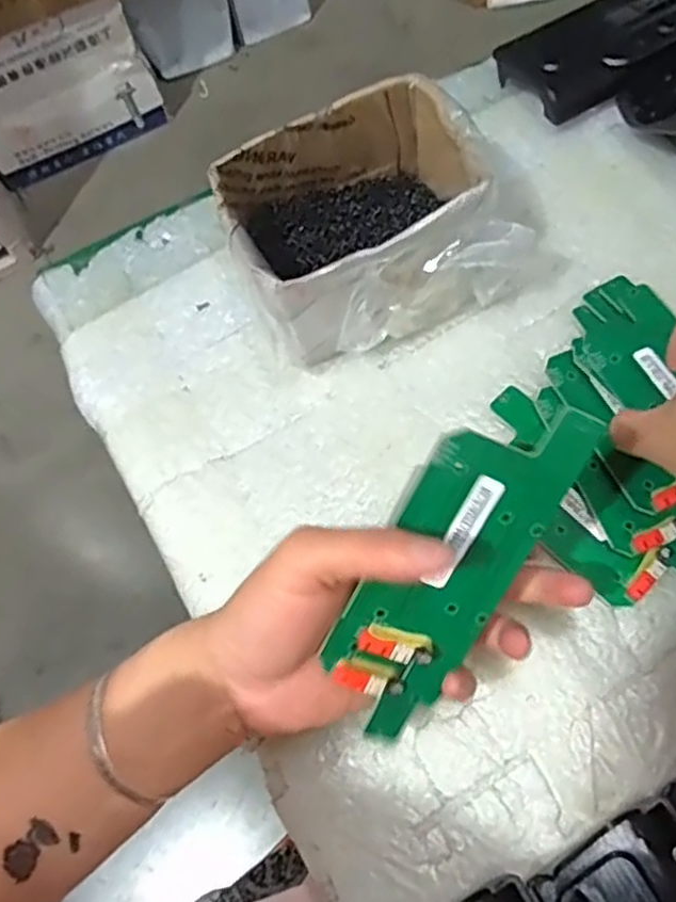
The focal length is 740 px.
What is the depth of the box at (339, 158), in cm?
38.3
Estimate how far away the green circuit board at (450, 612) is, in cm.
28.1
